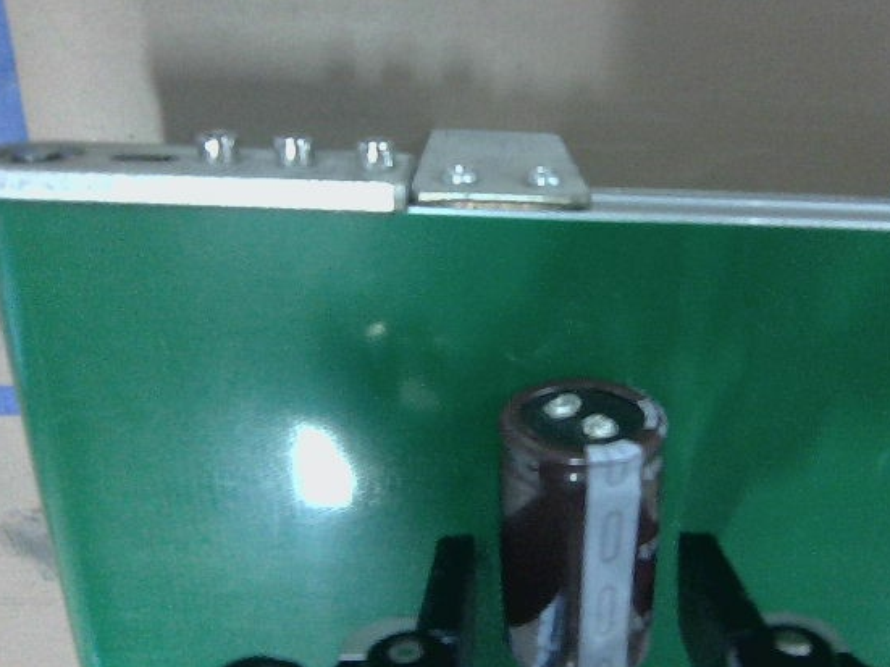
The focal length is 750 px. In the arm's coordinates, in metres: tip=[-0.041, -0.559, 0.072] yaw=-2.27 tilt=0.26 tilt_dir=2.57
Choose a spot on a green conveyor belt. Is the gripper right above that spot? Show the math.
Green conveyor belt: at (834, 375)
Spot straight below the gripper: (574, 579)
Error right in the picture ≈ 0.054 m
Error up in the picture ≈ 0.043 m
Picture right, in the arm's axes = (cos(yaw), sin(yaw)) = (cos(-2.27), sin(-2.27)) = (-0.644, -0.765)
Picture up, in the arm's axes = (-sin(yaw), cos(yaw)) = (0.765, -0.644)
Move = error right · picture right + error up · picture up = 0.054 · (-0.644, -0.765) + 0.043 · (0.765, -0.644) = (-0.002, -0.069) m
Goal = tip + move = (-0.041, -0.559) + (-0.002, -0.069) = (-0.043, -0.628) m
Length of the move = √((-0.002)² + (-0.069)²) = 0.069 m
Lined up (within 0.02 m)? 0.069 ≥ 0.02, so no
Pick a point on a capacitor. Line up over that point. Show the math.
Capacitor: at (582, 551)
Spot straight below the gripper: (574, 579)
Error right in the picture ≈ -0.001 m
Error up in the picture ≈ 0.026 m
Picture right, in the arm's axes = (cos(yaw), sin(yaw)) = (cos(-2.27), sin(-2.27)) = (-0.644, -0.765)
Picture up, in the arm's axes = (-sin(yaw), cos(yaw)) = (0.765, -0.644)
Move = error right · picture right + error up · picture up = -0.001 · (-0.644, -0.765) + 0.026 · (0.765, -0.644) = (0.021, -0.016) m
Goal = tip + move = (-0.041, -0.559) + (0.021, -0.016) = (-0.020, -0.575) m
Length of the move = √(0.021² + (-0.016)²) = 0.026 m
Lined up already (within 0.02 m)? 0.026 ≥ 0.02, so no
